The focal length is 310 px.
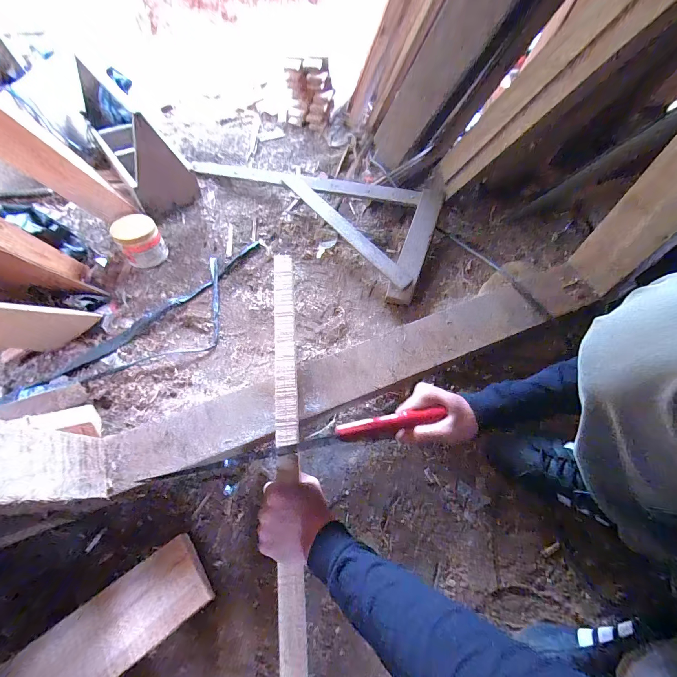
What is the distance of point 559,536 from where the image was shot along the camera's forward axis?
1.591ft

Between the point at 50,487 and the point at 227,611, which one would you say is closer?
the point at 50,487

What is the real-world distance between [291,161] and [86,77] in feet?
2.085

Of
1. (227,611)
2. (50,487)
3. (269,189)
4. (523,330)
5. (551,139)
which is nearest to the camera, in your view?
(50,487)

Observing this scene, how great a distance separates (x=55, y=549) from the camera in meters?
0.477

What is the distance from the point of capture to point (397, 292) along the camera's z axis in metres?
0.722

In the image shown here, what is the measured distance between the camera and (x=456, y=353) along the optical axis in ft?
1.745

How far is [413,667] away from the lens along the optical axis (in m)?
0.242

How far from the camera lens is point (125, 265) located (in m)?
0.828

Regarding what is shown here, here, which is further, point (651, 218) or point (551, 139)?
point (551, 139)

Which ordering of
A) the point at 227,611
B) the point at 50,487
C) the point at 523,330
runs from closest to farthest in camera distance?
the point at 50,487
the point at 227,611
the point at 523,330

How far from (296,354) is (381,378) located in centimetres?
23.6

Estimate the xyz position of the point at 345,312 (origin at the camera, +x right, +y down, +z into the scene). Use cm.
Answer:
(1.7, -6.1, 74.9)

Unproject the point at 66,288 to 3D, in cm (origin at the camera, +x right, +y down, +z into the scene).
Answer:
(-57.7, -10.6, 66.6)

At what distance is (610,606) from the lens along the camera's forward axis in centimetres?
44.2

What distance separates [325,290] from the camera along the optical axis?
0.791 metres

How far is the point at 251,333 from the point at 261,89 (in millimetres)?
1239

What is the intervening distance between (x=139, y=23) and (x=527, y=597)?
99.56 inches

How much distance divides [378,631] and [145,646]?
0.345 m

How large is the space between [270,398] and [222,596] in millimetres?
291

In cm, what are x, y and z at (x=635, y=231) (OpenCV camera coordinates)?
(45.4, -16.3, 48.1)

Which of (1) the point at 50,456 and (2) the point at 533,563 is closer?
(1) the point at 50,456

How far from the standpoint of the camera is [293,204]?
0.950 meters
